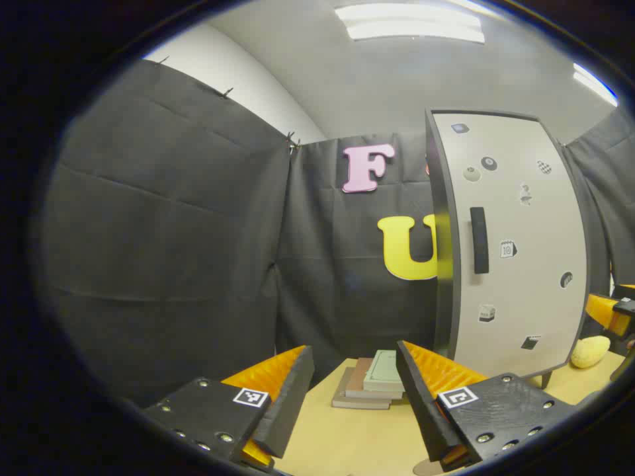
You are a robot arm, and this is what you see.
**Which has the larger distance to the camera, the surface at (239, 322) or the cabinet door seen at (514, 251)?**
the surface at (239, 322)

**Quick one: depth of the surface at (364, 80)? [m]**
1.608 m

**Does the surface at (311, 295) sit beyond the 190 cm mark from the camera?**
no

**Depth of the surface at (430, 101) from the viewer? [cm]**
168.6 cm

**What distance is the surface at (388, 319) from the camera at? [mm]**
854 mm

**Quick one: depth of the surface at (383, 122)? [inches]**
89.7 in

